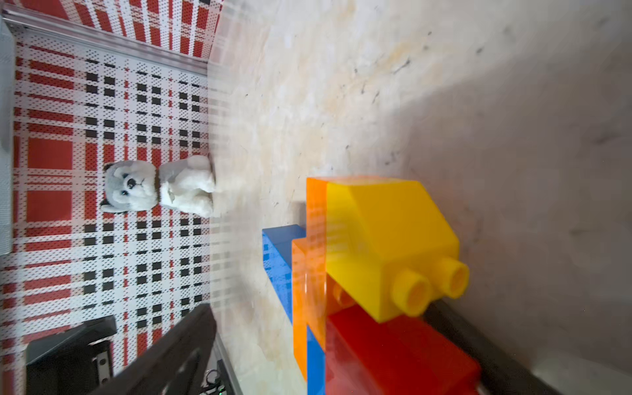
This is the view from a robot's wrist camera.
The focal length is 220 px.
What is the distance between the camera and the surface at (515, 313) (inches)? 3.0 in.
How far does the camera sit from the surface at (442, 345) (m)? I'd estimate 0.068 m.
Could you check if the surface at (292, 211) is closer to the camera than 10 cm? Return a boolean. False
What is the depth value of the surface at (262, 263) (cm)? 28.0 cm or so.
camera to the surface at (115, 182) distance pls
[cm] The surface at (115, 182) sits about 49.0 cm away.
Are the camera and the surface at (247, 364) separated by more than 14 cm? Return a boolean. True
